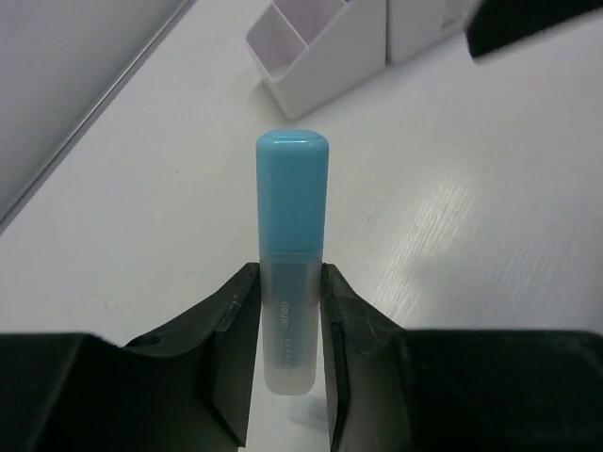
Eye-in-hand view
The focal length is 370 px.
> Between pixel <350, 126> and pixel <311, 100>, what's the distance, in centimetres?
5.7cm
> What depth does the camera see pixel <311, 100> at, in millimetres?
442mm
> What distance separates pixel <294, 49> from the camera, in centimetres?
43.6cm
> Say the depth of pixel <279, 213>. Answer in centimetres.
12.1cm
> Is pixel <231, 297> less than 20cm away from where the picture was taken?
Yes
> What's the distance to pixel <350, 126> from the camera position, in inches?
17.3in
